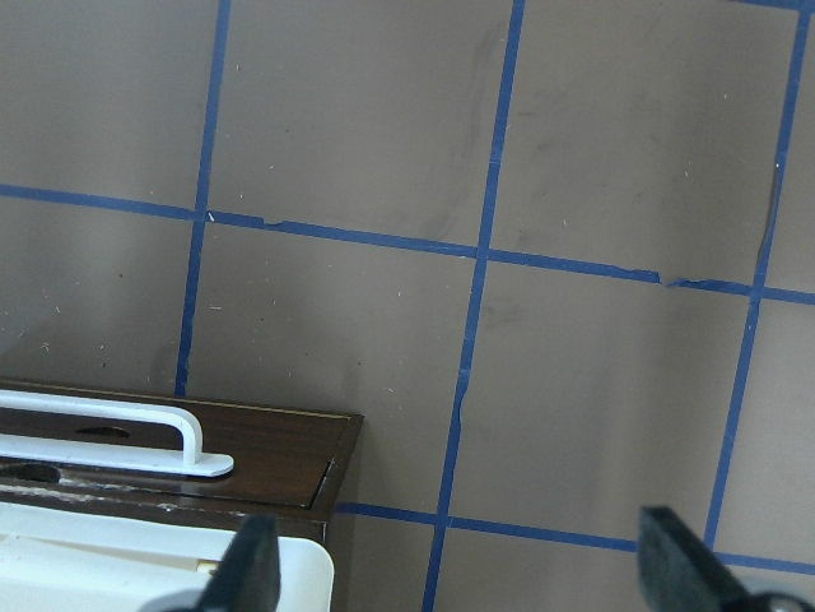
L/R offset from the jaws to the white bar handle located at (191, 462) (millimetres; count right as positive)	-143
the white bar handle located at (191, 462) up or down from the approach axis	down
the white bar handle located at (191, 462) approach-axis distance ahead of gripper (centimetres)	18.5
